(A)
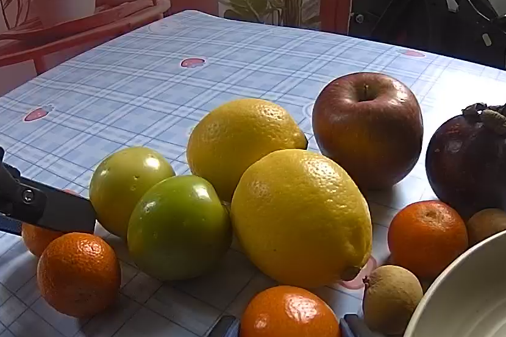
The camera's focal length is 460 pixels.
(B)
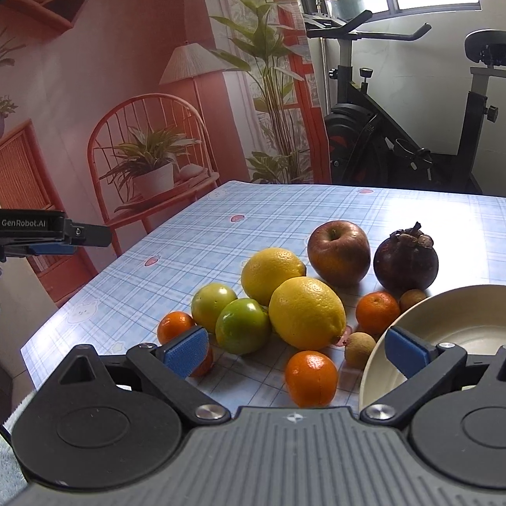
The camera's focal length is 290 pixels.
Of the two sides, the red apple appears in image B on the right.
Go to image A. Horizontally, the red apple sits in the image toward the right.
